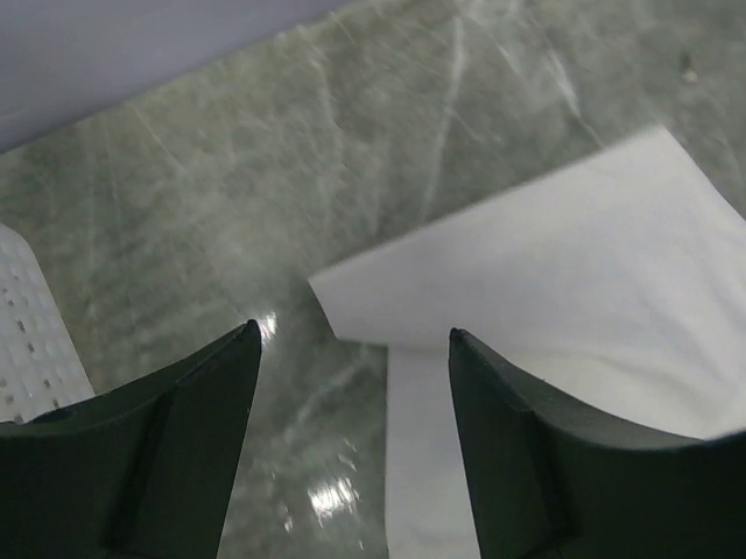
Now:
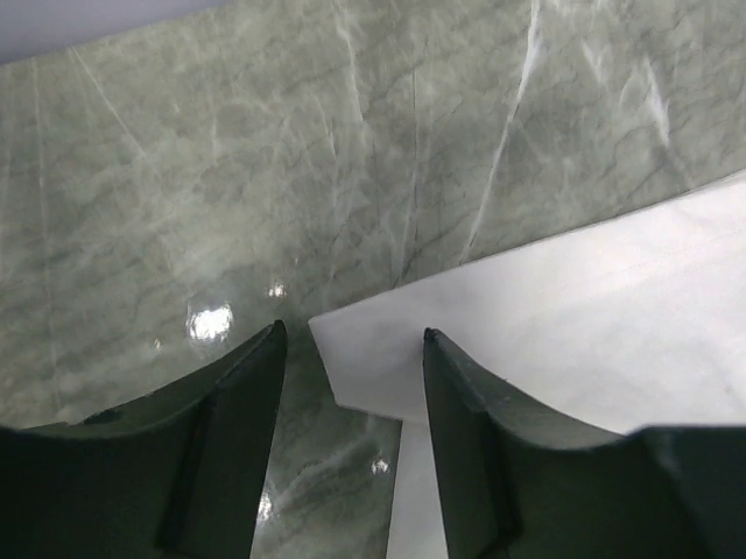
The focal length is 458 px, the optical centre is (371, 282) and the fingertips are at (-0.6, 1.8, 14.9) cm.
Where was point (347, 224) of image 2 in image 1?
[332, 203]
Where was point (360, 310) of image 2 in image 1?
[345, 268]
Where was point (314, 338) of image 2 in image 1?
[314, 291]
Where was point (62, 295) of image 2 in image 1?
[135, 274]
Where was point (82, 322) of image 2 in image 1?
[151, 292]
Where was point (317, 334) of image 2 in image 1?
[316, 289]
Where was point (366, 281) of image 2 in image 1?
[350, 244]
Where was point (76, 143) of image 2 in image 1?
[135, 167]
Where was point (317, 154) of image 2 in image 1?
[305, 154]
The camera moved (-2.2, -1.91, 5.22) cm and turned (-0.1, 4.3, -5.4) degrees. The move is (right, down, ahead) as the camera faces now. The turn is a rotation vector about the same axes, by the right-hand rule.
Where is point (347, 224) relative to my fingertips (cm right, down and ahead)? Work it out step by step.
Same point in image 1: (332, 203)
Lens distortion: small
Corrected for the turn = (332, 203) rotated by (0.1, -4.3, 5.4) degrees = (305, 197)
Parallax in x = 305 − 347 = -42 px
Pixels from centre = 305 − 371 = -66 px
Depth = (focal length × move right − pixels from centre × move ahead) ÷ parallax = (458 × (-2.2) − (-66) × 5.22) ÷ (-42) = (-1007.6 − (-344.52)) ÷ (-42) = -663.08 ÷ (-42) = 15.8 cm
Right of the camera = (x − centre x) × depth ÷ focal length = (347 − 371) × 15.8 ÷ 458 = -0.8 cm
Down from the camera = (y − centre y) × depth ÷ focal length = (224 − 282) × 15.8 ÷ 458 = -2.0 cm
From the fingertips = (right, down, depth) − fingertips = (-0.8, -2.0, 15.8) − (-0.6, 1.8, 14.9) = (-0.2, -3.8, 0.9) cm
Between the fingers? no
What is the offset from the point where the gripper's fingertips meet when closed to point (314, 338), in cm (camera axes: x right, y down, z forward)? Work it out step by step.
Same point in image 1: (314, 291)
Lens distortion: small
Corrected for the turn = (314, 291) rotated by (0.1, -4.3, 5.4) degrees = (278, 283)
Parallax in y = 283 − 338 = -55 px
Pixels from centre = 283 − 282 = 1 px
Depth = (focal length × move down − pixels from centre × move ahead) ÷ parallax = (458 × (-1.91) − 1 × 5.22) ÷ (-55) = (-874.78 − 5.22) ÷ (-55) = -880 ÷ (-55) = 16.0 cm
Right of the camera = (x − centre x) × depth ÷ focal length = (314 − 371) × 16.0 ÷ 458 = -2.0 cm
Down from the camera = (y − centre y) × depth ÷ focal length = (338 − 282) × 16.0 ÷ 458 = 2.0 cm
From the fingertips = (right, down, depth) − fingertips = (-2.0, 2.0, 16.0) − (-0.6, 1.8, 14.9) = (-1.4, 0.2, 1.1) cm
Between the fingers? maybe
